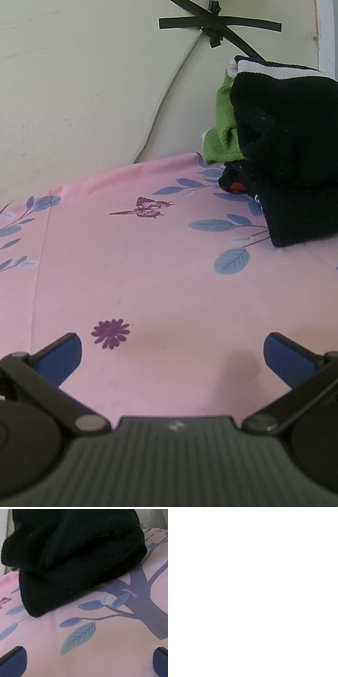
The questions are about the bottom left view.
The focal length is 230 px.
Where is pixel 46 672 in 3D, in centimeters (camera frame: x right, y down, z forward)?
(-3.5, 7.3, 19.5)

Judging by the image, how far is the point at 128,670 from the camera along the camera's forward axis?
0.525 feet

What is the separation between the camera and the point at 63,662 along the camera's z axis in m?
0.198

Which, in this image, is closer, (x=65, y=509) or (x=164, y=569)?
(x=164, y=569)

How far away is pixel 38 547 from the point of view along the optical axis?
0.308 meters

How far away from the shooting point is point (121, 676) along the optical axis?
0.519ft

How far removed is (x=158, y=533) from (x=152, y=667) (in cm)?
30.7

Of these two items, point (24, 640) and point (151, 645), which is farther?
point (24, 640)

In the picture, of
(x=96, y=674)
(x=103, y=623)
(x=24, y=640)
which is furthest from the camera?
(x=24, y=640)

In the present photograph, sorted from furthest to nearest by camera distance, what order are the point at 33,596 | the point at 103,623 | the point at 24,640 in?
the point at 33,596, the point at 24,640, the point at 103,623

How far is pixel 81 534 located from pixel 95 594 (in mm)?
78

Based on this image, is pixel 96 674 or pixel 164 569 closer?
pixel 96 674

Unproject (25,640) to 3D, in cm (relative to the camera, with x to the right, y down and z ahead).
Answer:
(-7.0, 5.7, 26.0)

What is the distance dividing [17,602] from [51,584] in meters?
0.136

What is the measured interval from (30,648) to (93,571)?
12.1 centimetres

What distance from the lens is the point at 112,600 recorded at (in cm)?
25.7

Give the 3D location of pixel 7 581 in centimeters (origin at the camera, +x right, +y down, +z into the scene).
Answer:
(-19.1, -2.8, 53.6)

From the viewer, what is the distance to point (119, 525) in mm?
252

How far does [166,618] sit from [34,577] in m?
0.189

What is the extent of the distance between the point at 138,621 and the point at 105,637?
34 millimetres

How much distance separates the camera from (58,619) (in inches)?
10.65

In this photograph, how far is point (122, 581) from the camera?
288mm

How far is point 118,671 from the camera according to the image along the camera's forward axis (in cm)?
16.3
